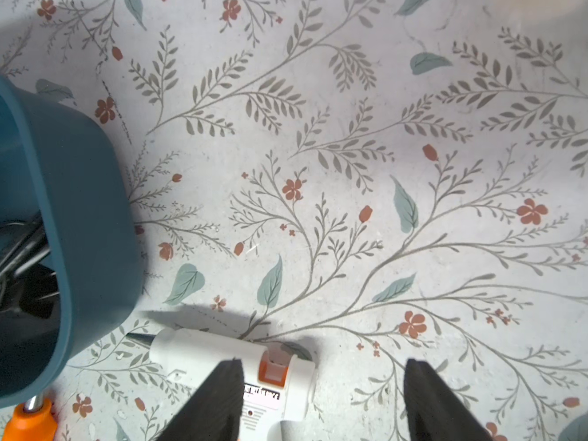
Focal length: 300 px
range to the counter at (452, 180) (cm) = 16.6
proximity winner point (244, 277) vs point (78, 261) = point (78, 261)
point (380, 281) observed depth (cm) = 18.0
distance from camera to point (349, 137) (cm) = 17.9
